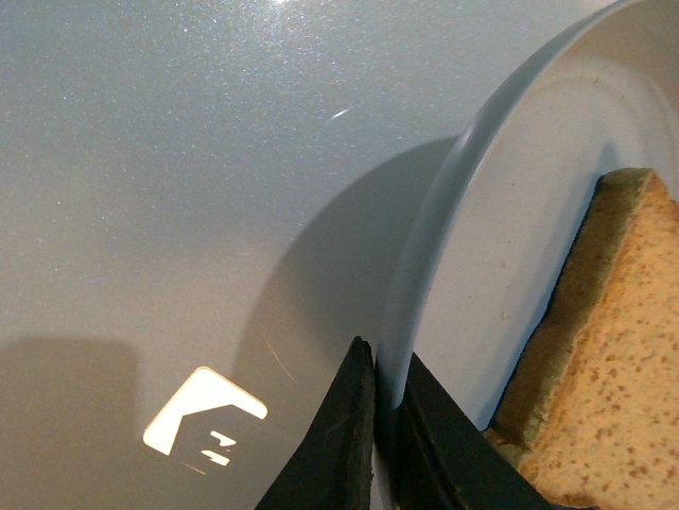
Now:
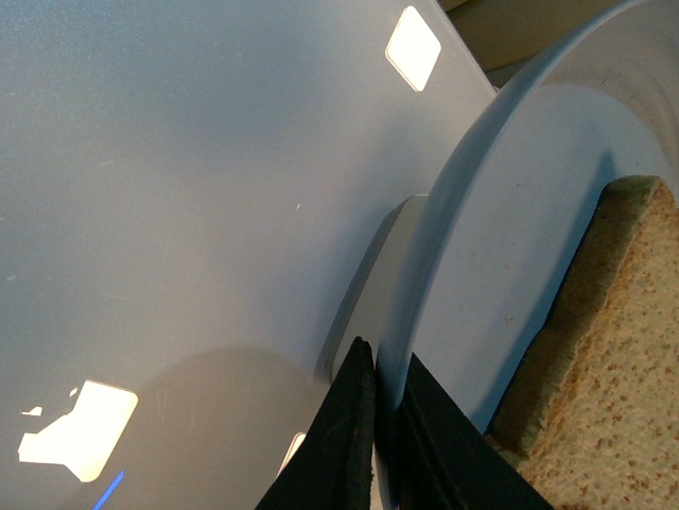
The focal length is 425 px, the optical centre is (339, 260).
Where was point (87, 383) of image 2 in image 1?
out of view
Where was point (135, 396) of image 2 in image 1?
out of view
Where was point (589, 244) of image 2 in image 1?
moved
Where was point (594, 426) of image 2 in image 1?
moved
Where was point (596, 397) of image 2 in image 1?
moved
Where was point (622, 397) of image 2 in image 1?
moved
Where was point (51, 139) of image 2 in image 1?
hidden
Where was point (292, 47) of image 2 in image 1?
out of view
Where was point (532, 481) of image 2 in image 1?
moved
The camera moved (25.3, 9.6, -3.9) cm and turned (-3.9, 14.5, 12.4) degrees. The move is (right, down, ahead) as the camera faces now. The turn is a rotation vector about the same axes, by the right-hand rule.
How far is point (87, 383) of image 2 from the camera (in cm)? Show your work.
Same point in image 1: out of view, so can't triangulate
Estimated depth: about 30.0 cm
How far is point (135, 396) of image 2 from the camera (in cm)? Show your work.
Same point in image 1: out of view, so can't triangulate
Estimated depth: about 32.0 cm
